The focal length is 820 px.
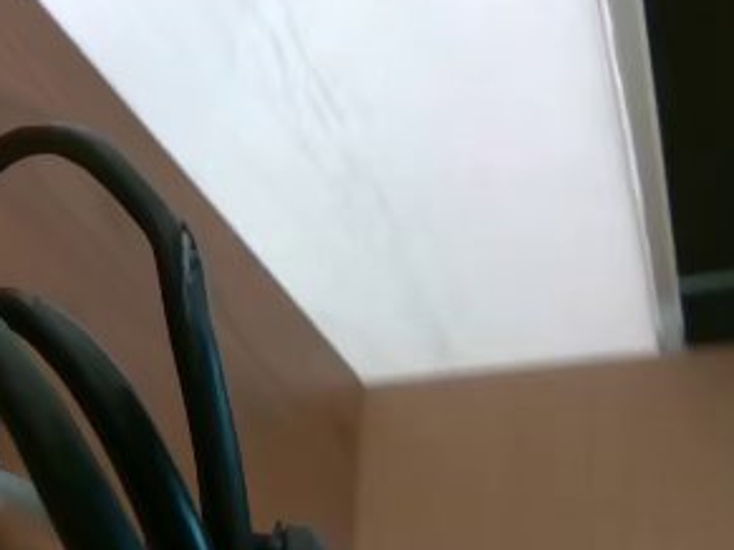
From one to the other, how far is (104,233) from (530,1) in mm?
335

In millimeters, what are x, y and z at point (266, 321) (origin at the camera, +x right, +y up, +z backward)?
(-106, -48, -833)

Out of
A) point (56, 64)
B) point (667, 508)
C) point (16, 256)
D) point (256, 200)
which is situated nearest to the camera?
point (16, 256)

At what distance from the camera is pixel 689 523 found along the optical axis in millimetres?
880

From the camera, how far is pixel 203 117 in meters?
0.654

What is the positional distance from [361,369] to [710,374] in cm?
39.0

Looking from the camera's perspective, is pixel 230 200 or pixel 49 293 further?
pixel 230 200

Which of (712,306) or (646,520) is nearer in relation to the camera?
(646,520)

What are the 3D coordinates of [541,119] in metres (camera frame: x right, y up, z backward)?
(0.129, 0.118, -0.655)

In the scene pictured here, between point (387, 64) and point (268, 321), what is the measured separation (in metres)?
0.330

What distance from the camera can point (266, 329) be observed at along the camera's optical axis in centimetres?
83.0

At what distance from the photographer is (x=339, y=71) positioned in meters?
0.611

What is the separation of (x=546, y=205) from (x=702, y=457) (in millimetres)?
352

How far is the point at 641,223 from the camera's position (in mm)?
774

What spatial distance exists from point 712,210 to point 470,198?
27.8cm

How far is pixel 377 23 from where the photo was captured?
1.881 ft

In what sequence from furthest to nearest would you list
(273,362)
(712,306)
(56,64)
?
(712,306)
(273,362)
(56,64)

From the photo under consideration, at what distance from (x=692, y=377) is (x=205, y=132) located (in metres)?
0.606

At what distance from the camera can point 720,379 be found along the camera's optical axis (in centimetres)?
94.6

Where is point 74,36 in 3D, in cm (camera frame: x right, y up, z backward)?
(-21.6, 17.6, -57.8)

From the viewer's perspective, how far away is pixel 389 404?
1.066 m

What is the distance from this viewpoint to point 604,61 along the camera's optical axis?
0.605m

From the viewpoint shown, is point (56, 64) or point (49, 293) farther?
point (56, 64)
